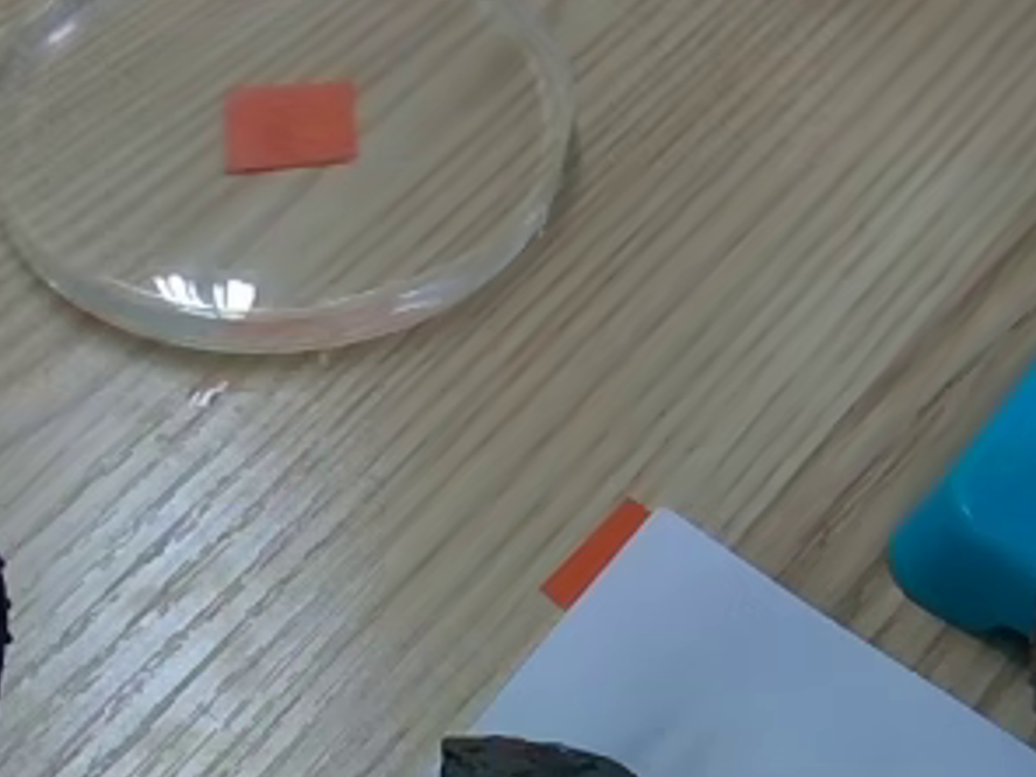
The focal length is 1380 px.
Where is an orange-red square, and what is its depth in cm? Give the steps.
Pixel: (295, 124)
Edges: (224, 130), (353, 124)
Apparent size = sqrt((353 - 224)^2 + (130 - 124)^2) = 129 px
Physical size ≈ 2.1 cm
Depth = focal length * physical size / apparent size = 1380 * 2.1 / 129 = 22.5 cm
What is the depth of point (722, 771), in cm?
16.0
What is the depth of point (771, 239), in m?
0.207
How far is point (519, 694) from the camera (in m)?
0.166
